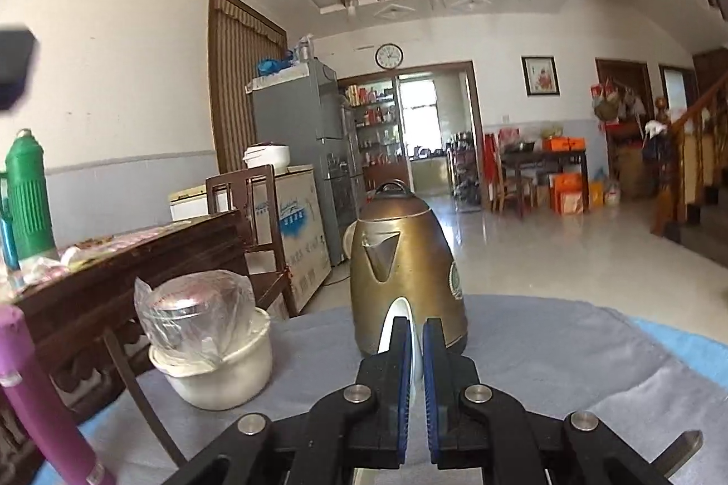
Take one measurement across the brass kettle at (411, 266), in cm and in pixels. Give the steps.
Real size ≈ 13.1 cm
Opposite edges: (351, 268), (455, 265)
Size in pixels = √((455 - 351)² + (268 - 265)²) = 104 px
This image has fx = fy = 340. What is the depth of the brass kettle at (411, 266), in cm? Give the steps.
Depth = focal length · real size / size in pixels = 340 · 13.1 / 104 = 42.8 cm
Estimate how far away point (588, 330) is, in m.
0.43
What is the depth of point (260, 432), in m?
0.06
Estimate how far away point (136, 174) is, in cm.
138.5
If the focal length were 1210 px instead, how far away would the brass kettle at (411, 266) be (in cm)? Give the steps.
Depth = focal length · real size / size in pixels = 1210 · 13.1 / 104 = 152.4 cm
